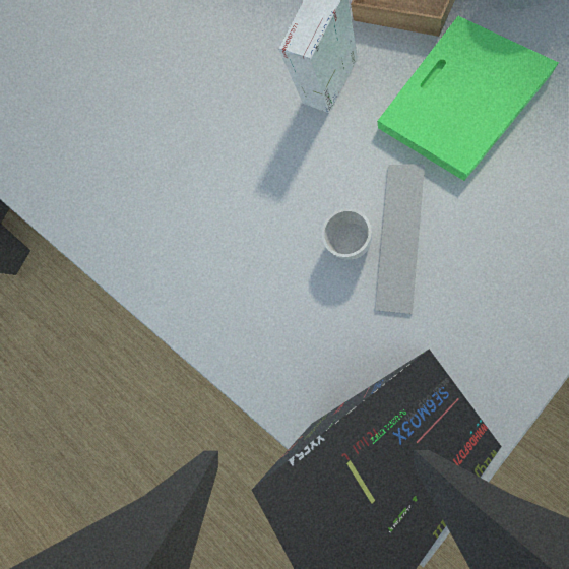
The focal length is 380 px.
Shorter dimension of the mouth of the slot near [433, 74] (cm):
0.8
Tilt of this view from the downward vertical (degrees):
18
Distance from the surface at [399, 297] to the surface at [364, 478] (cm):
16.5
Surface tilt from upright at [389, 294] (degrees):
90
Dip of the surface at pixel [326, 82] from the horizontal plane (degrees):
90
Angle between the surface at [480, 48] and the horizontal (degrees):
0
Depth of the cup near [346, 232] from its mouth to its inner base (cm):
3.3
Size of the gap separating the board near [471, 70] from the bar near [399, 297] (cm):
0.7
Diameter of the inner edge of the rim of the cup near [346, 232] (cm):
4.0
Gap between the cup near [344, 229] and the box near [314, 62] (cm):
11.8
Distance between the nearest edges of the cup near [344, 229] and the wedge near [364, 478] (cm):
10.5
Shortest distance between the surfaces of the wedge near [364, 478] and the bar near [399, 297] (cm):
3.5
